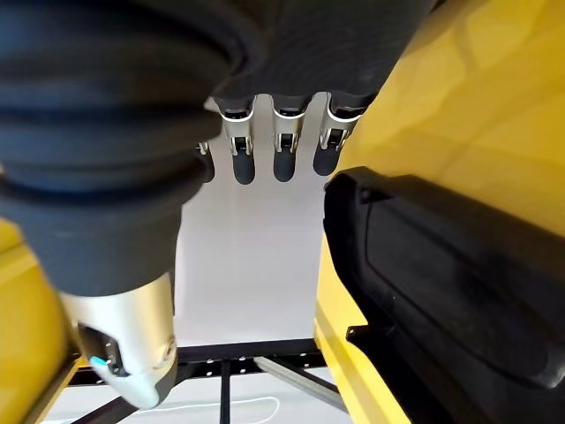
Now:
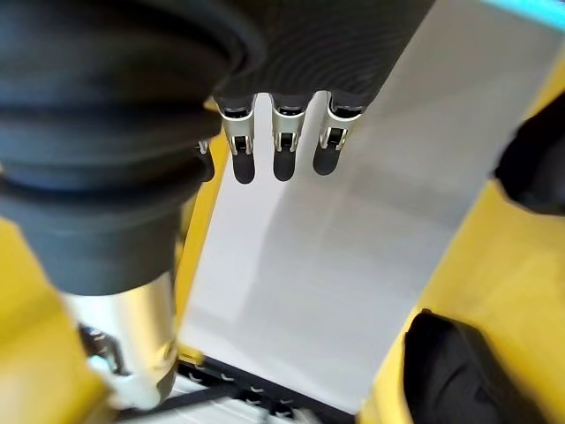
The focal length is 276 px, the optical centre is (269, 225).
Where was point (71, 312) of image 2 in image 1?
on the gripper
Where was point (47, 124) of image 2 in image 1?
on the gripper
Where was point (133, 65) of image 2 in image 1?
on the gripper
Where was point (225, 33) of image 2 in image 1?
on the gripper
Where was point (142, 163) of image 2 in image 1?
on the gripper
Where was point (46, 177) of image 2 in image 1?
on the gripper
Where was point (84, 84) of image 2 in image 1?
on the gripper
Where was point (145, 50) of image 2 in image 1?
on the gripper
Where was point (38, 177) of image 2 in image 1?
on the gripper
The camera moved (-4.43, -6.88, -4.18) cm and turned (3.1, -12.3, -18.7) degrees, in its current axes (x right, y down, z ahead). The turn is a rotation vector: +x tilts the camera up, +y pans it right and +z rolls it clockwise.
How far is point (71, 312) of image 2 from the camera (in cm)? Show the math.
Same point in image 1: it moves with the camera, so can't triangulate
Depth by eye ≈ 6.6 cm
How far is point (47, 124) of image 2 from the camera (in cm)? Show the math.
Same point in image 1: it moves with the camera, so can't triangulate
Depth by eye ≈ 4.4 cm
